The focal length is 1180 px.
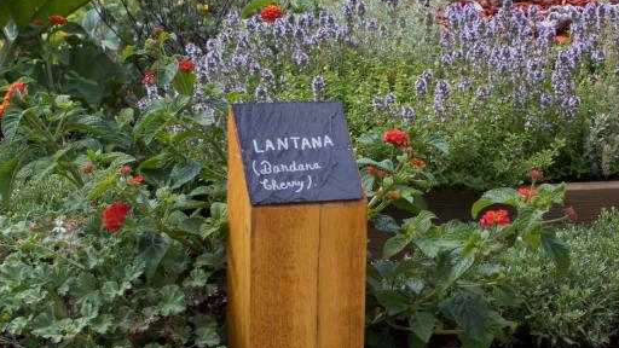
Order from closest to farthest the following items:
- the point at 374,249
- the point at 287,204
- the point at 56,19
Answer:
the point at 287,204 → the point at 374,249 → the point at 56,19

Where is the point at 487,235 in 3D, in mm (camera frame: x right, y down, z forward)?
(358, 123, 2365)

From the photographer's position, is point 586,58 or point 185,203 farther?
point 586,58

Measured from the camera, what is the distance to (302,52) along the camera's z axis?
138 inches

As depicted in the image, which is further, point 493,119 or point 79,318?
point 493,119

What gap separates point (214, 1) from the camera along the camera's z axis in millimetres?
4532

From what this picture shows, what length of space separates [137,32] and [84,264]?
2215 mm

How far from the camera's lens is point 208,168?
8.84ft

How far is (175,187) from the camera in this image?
2.61m

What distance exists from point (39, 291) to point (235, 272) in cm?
37

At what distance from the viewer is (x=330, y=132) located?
2.36 m

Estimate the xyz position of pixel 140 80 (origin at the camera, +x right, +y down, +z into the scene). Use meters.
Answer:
(-0.57, -0.32, 4.07)

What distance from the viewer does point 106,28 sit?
455 centimetres

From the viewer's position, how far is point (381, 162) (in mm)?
2438

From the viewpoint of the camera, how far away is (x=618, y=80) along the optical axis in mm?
3501

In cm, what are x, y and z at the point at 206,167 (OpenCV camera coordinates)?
(-23, -2, 269)

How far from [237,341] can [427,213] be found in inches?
18.0

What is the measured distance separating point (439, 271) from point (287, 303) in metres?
0.32

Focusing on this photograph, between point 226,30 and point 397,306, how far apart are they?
4.78 ft

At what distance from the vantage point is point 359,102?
3.13m

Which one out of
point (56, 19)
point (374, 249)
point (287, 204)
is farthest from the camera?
point (56, 19)

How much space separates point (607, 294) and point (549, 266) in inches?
5.5

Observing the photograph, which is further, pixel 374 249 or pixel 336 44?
pixel 336 44
